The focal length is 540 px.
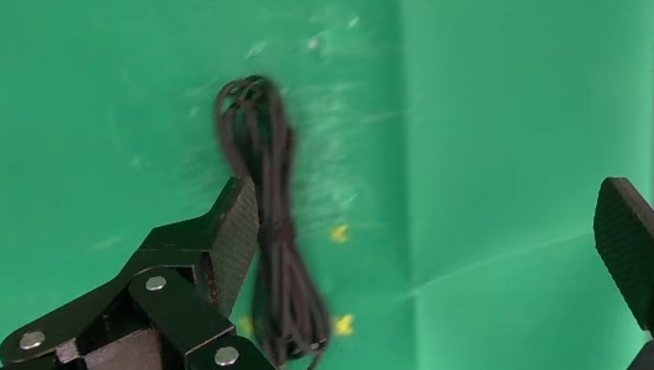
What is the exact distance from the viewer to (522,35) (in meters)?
0.299

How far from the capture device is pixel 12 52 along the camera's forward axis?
0.350 m

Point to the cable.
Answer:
(265, 204)

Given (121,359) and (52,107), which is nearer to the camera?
(121,359)

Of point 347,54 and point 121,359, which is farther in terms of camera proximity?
point 347,54

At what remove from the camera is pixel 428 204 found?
1.070 ft

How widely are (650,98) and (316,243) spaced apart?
0.720 ft

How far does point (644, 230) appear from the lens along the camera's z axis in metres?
0.121

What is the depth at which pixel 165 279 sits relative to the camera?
113mm

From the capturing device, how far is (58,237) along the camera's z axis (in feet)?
1.209

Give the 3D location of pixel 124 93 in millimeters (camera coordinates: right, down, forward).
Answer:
(-123, -57, 344)

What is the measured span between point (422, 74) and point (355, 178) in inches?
2.94

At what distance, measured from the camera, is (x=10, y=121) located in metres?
0.358

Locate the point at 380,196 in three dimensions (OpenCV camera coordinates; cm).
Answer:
(3.4, 0.7, 33.1)

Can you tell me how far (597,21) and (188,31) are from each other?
0.242m

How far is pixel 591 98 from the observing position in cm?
29.8

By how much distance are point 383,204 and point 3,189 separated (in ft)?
0.790

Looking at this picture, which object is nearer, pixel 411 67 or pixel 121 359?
pixel 121 359
